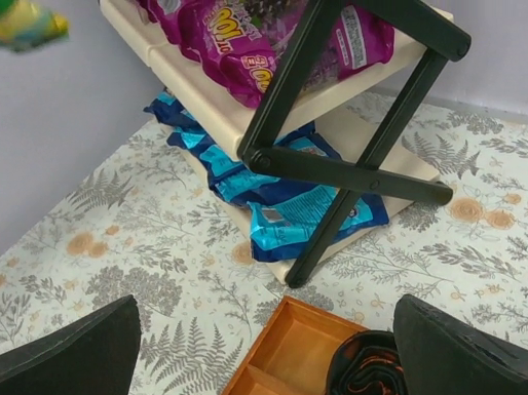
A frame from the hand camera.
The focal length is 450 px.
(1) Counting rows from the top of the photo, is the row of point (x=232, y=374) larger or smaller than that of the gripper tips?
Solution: larger
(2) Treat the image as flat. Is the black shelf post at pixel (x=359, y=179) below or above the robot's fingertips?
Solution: above
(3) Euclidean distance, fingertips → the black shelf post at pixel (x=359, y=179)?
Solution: 331 millimeters
